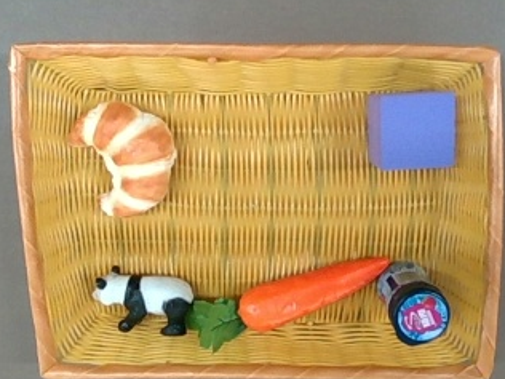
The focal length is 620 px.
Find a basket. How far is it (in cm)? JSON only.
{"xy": [278, 194], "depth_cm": 56.8}
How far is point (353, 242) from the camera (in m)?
0.572
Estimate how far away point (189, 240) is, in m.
0.572
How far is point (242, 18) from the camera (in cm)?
54.7
